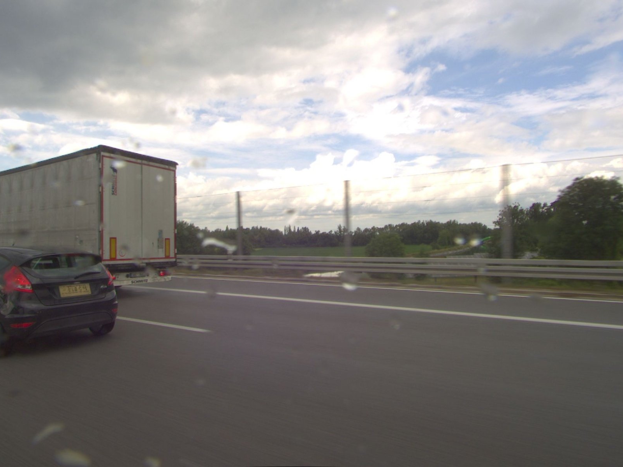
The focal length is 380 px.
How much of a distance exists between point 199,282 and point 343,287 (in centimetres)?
594

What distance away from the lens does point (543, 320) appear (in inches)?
303

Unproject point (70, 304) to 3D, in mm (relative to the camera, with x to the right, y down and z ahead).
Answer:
(-2772, 781, 4246)

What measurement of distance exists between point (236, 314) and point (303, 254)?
9.30 metres

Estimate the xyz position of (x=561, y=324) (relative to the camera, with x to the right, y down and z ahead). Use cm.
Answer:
(464, 163, 734)

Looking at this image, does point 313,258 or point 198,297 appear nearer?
point 198,297

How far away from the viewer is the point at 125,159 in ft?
30.7

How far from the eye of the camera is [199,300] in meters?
10.4

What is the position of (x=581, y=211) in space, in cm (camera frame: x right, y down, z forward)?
(3236, -251, 4781)

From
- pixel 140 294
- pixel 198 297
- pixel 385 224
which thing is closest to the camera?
pixel 140 294

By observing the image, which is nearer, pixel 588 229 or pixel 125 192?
pixel 125 192

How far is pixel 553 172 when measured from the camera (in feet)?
42.6

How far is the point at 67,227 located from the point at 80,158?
1912 mm

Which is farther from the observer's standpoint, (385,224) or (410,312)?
(385,224)

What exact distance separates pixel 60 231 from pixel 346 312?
8.56 m

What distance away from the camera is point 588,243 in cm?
4774

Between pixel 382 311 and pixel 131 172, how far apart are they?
22.9 ft

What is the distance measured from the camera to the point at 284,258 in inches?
656

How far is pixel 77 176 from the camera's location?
33.9 ft

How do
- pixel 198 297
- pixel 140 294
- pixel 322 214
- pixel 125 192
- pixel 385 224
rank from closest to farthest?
pixel 140 294, pixel 125 192, pixel 198 297, pixel 385 224, pixel 322 214

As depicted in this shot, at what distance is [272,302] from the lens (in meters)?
9.86

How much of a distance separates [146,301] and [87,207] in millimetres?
6588

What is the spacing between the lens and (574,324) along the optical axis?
732 centimetres
